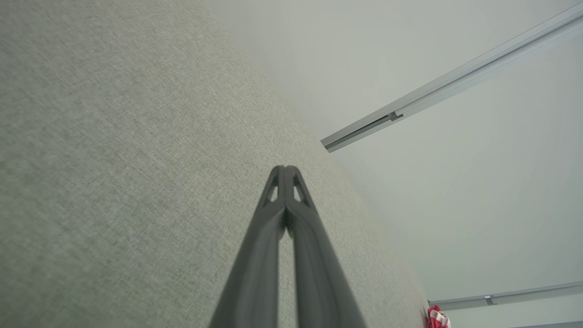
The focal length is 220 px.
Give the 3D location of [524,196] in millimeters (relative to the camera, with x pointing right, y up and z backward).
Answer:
(776, -133, -718)

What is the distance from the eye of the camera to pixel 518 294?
99.8 centimetres

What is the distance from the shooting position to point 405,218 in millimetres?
872

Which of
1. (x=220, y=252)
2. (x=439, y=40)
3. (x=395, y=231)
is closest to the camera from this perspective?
(x=220, y=252)

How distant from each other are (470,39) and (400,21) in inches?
6.84

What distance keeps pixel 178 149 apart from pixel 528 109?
844mm

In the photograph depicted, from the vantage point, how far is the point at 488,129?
63.5 centimetres

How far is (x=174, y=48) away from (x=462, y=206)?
3.198 ft

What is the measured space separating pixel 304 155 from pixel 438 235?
85.4 centimetres

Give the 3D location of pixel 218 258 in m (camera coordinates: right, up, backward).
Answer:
(-0.054, -0.075, -0.163)

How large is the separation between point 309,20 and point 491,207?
2.863 ft

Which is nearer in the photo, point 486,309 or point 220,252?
point 220,252

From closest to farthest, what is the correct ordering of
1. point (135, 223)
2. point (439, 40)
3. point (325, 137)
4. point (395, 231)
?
point (135, 223) → point (439, 40) → point (325, 137) → point (395, 231)

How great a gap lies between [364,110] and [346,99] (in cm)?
6.5

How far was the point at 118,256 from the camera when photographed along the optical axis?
0.120 meters

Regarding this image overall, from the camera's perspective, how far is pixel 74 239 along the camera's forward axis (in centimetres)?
10.8

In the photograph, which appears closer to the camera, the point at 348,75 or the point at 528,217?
the point at 348,75

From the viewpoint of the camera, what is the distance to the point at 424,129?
67.7 centimetres

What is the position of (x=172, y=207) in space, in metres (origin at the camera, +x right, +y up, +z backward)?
(-0.082, -0.035, -0.152)

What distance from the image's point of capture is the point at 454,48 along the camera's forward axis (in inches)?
21.33

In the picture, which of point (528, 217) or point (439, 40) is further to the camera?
point (528, 217)

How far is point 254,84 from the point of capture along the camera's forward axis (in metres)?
0.316

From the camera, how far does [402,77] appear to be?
0.606 metres
